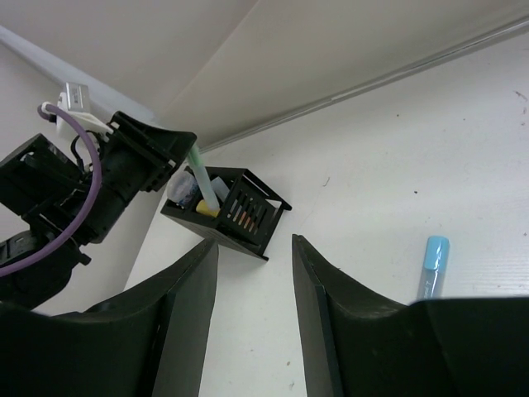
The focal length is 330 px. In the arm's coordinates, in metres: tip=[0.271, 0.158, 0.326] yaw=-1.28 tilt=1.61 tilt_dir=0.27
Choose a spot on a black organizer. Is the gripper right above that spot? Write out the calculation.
Black organizer: at (245, 223)
Going straight down, the gripper lands at: (445, 380)
Offset right in the picture: about -0.203 m
Offset up in the picture: about 0.247 m
Picture right, in the arm's axes = (cos(yaw), sin(yaw)) = (cos(-1.28), sin(-1.28)) = (0.287, -0.958)
Picture up, in the arm's axes = (-sin(yaw), cos(yaw)) = (0.958, 0.287)
Move = offset right * picture right + offset up * picture up = -0.203 * (0.287, -0.958) + 0.247 * (0.958, 0.287) = (0.178, 0.265) m
Goal = tip + move = (0.271, 0.158) + (0.178, 0.265) = (0.449, 0.423) m
Length of the move = sqrt(0.178^2 + 0.265^2) = 0.319 m
Lined up (within 0.02 m)? 0.319 >= 0.02, so no
